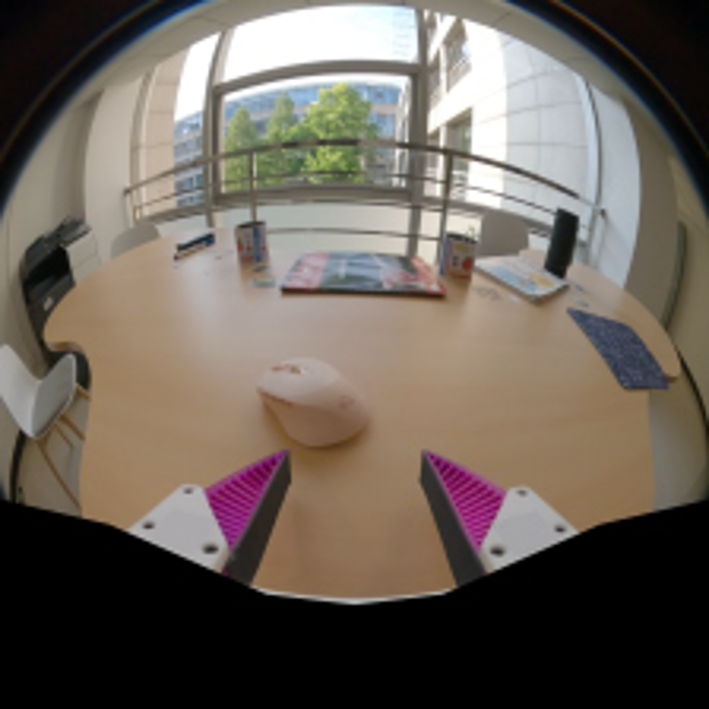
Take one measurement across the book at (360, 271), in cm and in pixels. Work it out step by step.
True size ≈ 27.9 cm
Edges: (290, 269), (435, 275)
Size in pixels = √((435 − 290)² + (275 − 269)²) = 145 px
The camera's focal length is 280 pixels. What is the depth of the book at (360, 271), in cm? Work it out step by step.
Depth = focal length × true size ÷ size in pixels = 280 × 27.9 ÷ 145 = 53.9 cm
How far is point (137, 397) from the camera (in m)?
0.25
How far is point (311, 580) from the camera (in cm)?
13.4
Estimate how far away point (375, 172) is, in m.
1.53
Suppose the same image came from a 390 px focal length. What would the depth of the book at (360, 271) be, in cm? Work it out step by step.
Depth = focal length × true size ÷ size in pixels = 390 × 27.9 ÷ 145 = 75.0 cm
